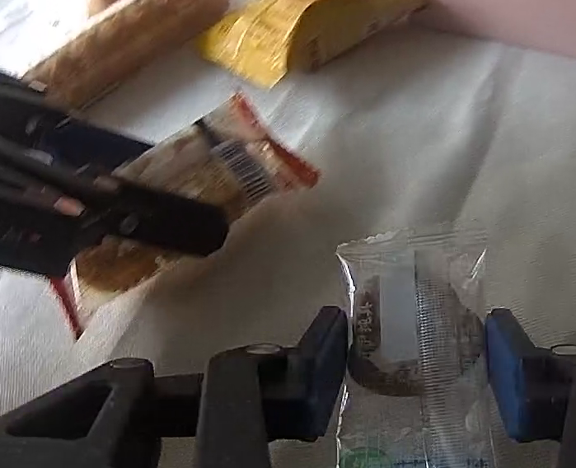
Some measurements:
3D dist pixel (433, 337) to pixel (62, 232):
89 mm
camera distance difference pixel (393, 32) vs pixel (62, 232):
152 mm
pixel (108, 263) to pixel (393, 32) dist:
186 mm
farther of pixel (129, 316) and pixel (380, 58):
pixel (380, 58)
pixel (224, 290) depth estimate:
216 mm
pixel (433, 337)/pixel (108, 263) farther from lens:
pixel (108, 263)
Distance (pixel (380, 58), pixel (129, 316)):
165 mm
